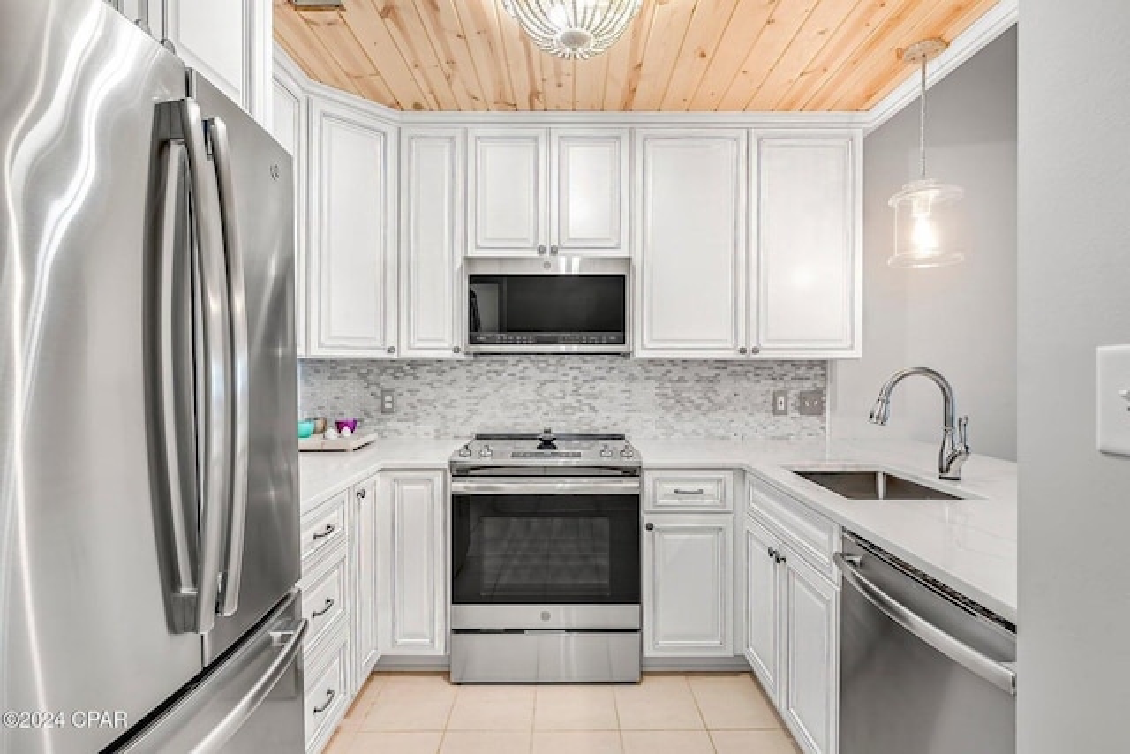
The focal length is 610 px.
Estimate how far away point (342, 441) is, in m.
2.650
